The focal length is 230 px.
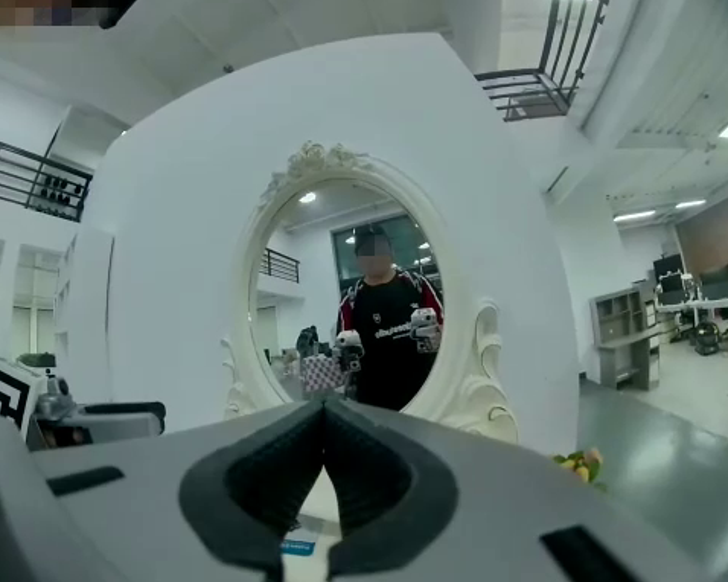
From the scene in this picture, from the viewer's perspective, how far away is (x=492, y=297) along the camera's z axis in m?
0.404

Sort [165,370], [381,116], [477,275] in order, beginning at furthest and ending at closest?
1. [165,370]
2. [381,116]
3. [477,275]

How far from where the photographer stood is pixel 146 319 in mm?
679

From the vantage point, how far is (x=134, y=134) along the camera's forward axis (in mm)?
1136

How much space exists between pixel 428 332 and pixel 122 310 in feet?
4.503

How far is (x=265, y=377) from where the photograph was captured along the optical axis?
0.504 m

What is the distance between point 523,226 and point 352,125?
453mm

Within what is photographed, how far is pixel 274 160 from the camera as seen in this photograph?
1.821ft

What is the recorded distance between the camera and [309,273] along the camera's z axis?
55.4 cm

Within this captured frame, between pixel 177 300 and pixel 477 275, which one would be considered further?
pixel 177 300

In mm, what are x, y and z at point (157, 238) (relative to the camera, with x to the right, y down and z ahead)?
(-841, -222, 707)

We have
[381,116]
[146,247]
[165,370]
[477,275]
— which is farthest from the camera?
[146,247]

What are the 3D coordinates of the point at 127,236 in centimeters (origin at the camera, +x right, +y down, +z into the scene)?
(-127.6, -30.4, 84.4)

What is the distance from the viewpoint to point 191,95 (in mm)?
865

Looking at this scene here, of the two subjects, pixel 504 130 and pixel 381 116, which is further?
pixel 381 116

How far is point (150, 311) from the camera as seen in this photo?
67.4cm

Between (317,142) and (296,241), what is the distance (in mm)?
252

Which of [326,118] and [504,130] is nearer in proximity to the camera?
[504,130]

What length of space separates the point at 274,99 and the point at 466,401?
38.74 inches

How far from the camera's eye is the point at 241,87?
2.254 ft

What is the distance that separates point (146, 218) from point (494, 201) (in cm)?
134.3

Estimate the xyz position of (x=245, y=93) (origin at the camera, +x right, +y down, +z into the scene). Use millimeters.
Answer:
(-436, -792, 665)

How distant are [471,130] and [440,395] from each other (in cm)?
55.6
